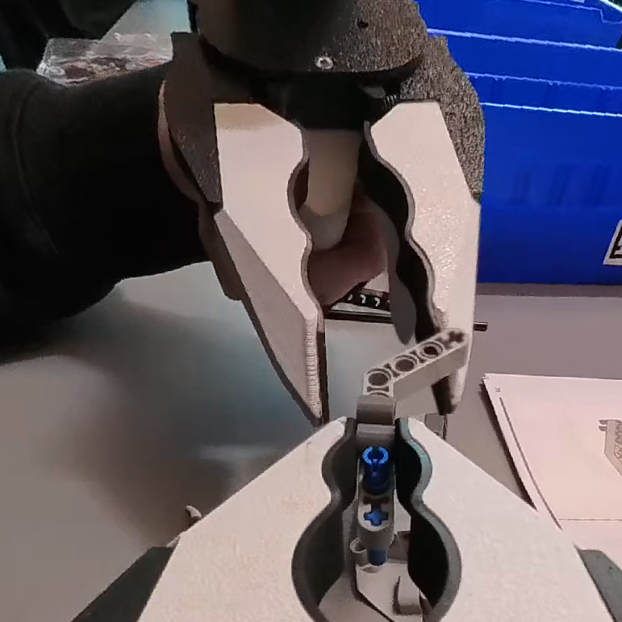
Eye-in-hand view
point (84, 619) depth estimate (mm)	78
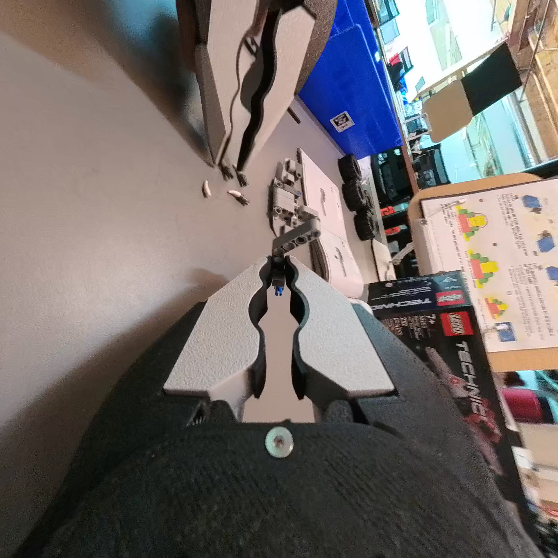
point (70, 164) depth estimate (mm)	107
